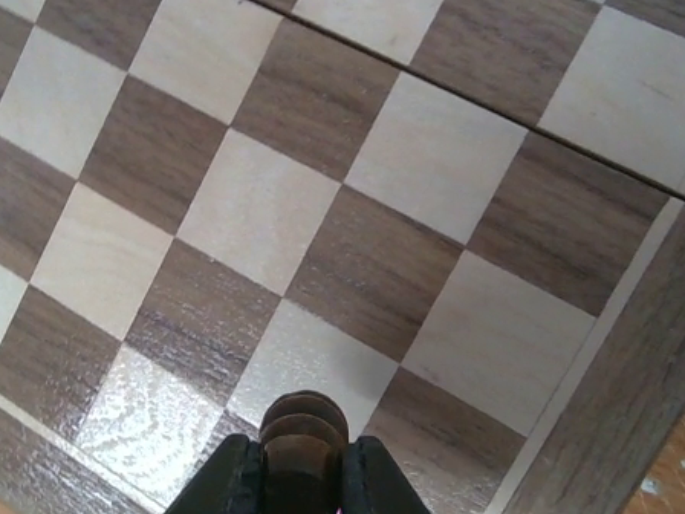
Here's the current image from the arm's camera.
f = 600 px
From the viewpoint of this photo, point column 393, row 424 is 135mm away.
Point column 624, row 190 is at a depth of 128mm.
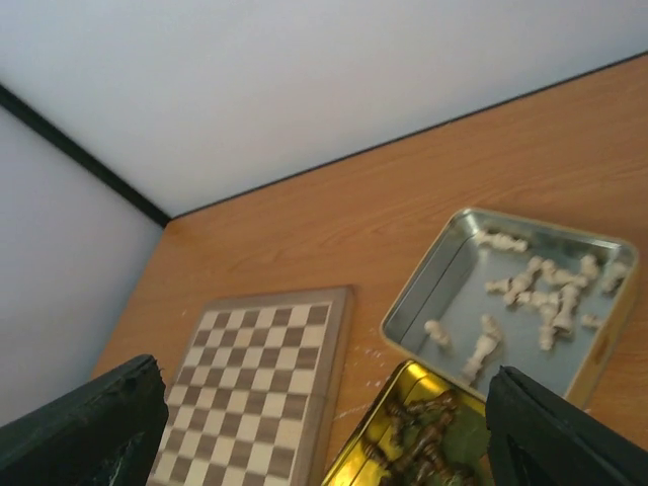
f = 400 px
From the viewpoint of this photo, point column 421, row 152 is 639mm away.
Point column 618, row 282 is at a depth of 364mm.
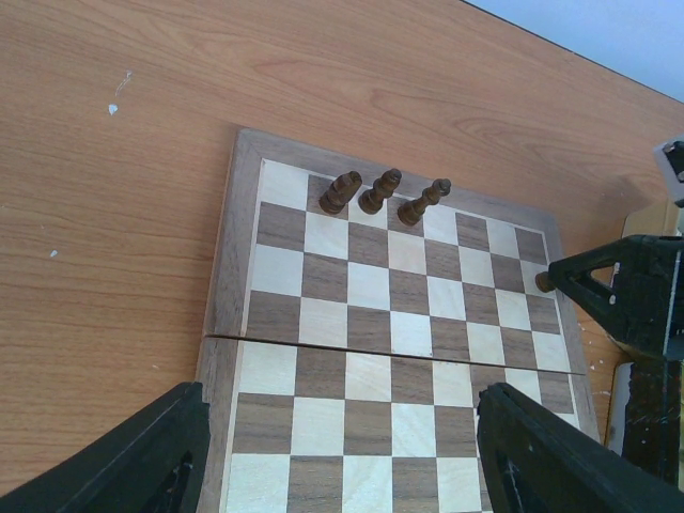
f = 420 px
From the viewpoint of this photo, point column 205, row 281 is 262mm away.
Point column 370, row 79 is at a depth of 387mm.
